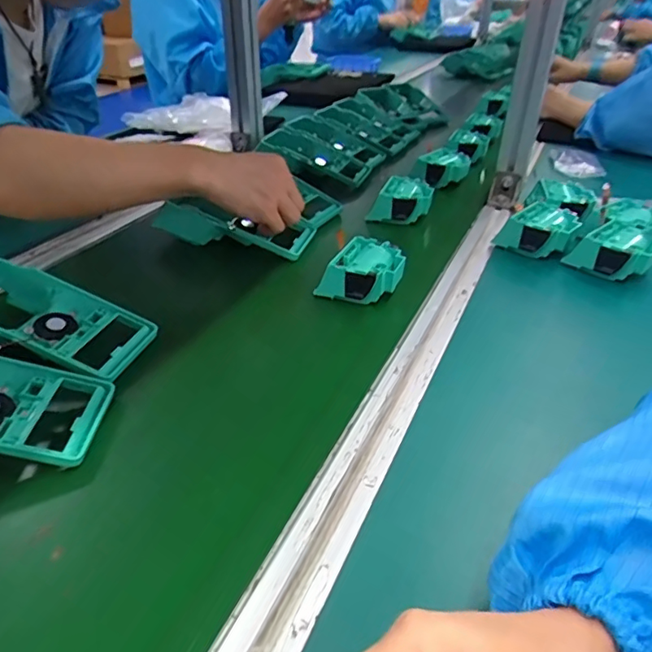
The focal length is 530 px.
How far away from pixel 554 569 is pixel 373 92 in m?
1.114

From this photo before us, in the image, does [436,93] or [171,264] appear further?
[436,93]

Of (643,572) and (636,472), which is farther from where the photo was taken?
(636,472)

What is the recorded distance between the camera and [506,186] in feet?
2.441

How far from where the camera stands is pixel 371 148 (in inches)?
36.20

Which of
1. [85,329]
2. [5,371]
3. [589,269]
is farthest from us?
[589,269]

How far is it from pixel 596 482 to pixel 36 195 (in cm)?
52.1

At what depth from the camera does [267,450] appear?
80.3cm

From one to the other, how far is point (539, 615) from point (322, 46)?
2531 millimetres

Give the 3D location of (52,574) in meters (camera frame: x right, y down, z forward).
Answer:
(-0.377, 0.342, 0.730)

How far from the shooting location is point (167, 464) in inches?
31.01

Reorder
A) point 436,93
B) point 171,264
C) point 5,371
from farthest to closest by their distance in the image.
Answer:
point 436,93, point 171,264, point 5,371

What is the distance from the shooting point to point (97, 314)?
1.577ft

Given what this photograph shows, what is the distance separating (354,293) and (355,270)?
24 millimetres

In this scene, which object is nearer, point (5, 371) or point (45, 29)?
point (5, 371)

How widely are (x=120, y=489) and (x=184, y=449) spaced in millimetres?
104

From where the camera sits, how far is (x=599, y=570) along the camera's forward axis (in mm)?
218

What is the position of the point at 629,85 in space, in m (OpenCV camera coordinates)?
(0.466, -0.369, 0.814)

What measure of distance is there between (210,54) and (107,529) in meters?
1.109

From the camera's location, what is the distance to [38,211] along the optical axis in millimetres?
519

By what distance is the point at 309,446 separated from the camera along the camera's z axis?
0.803 meters

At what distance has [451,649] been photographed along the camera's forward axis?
0.176 metres

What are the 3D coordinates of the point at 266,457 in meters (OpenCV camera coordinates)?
(-0.091, 0.200, 0.808)
